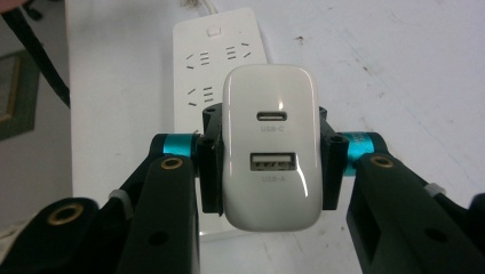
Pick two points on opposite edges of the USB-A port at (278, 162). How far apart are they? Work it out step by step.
Physical size ~ 1.5 cm
Edges: (251, 162), (294, 162)
Apparent size = 294 - 251 = 43 px
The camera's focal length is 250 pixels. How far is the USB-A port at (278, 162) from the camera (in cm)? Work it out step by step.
Depth = focal length * physical size / apparent size = 250 * 1.5 / 43 = 8.7 cm
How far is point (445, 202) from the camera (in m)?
0.067
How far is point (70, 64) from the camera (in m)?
0.304
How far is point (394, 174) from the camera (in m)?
0.069
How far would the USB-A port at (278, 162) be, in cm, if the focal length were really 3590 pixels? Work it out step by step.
Depth = focal length * physical size / apparent size = 3590 * 1.5 / 43 = 125.2 cm
